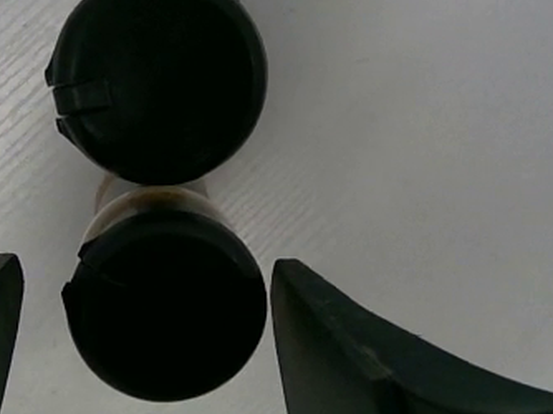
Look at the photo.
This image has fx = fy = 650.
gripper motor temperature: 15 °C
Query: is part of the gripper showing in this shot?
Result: yes, near the bottom
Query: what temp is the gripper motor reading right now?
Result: the gripper motor is at 15 °c.
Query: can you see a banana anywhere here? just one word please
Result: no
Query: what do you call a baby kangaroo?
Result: a baby kangaroo is called a joey.
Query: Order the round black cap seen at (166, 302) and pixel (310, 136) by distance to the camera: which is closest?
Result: The round black cap seen at (166, 302).
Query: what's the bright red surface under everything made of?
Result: it's not red, it's pale grey
